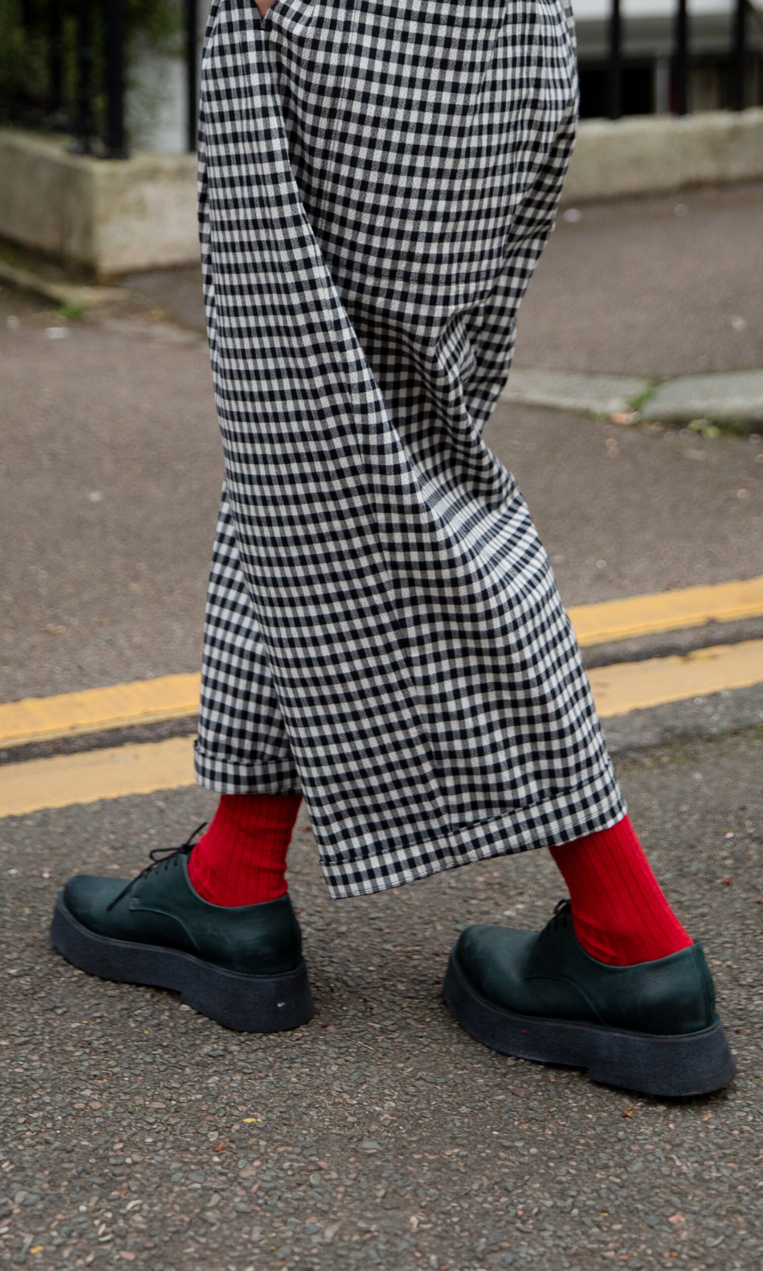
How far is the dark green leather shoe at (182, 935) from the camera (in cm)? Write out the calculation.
Edge pixels: (56, 901), (313, 1002)
Physical size across the view: about 36.3 cm
Apparent size = sqrt((313 - 56)^2 + (1002 - 901)^2) = 276 px
Focal length: about 1510 px
Distance from the camera = focal length * physical size / apparent size = 1510 * 36.3 / 276 = 198.6 cm
